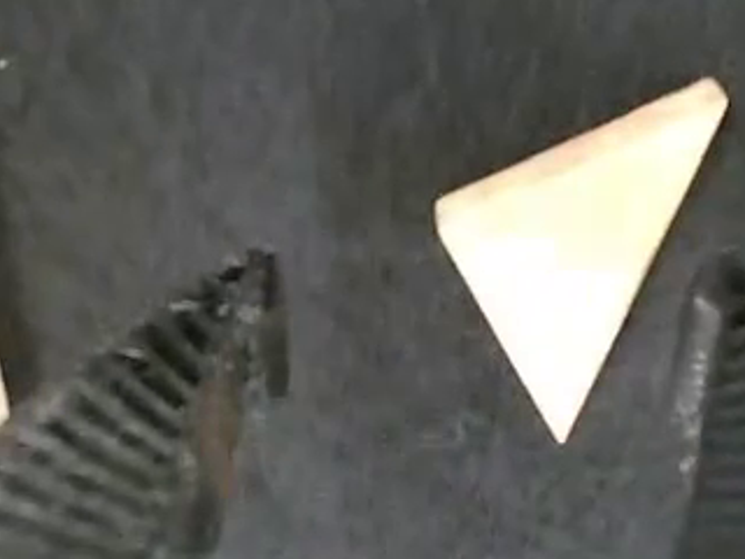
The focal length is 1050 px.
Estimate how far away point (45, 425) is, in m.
0.099
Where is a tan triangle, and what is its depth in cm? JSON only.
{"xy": [550, 241], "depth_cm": 12.0}
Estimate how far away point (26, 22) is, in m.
0.121
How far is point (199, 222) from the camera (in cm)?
13.0
